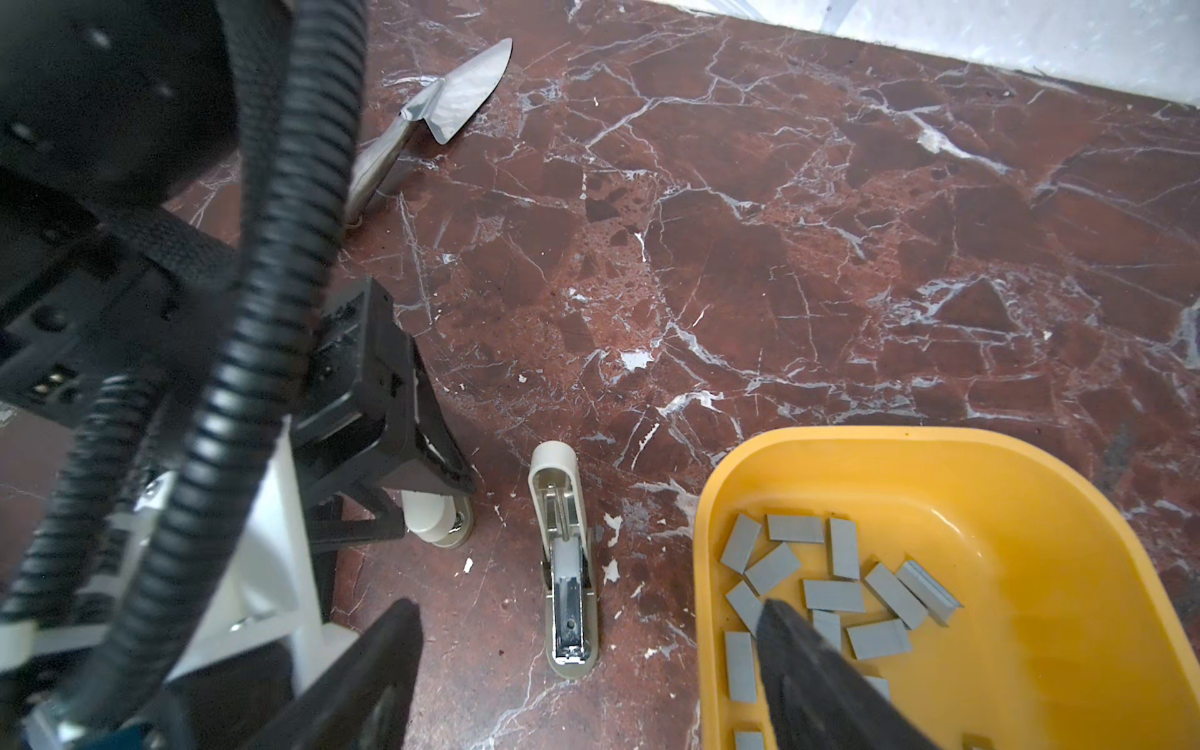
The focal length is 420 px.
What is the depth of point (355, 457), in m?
0.138
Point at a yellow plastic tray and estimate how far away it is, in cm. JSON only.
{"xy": [844, 433], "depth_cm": 18.7}
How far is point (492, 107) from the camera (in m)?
0.412
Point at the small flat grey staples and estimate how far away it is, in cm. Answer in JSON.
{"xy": [835, 594], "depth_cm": 21.1}
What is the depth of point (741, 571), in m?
0.222
